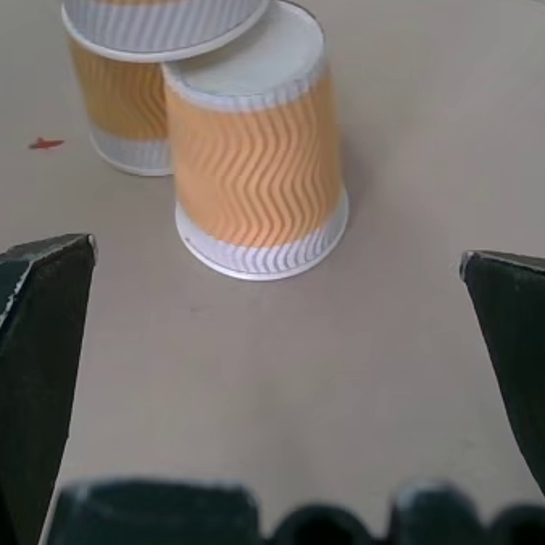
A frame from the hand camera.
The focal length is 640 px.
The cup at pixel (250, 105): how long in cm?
9.3
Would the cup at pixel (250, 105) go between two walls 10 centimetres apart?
yes
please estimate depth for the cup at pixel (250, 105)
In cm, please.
19.9
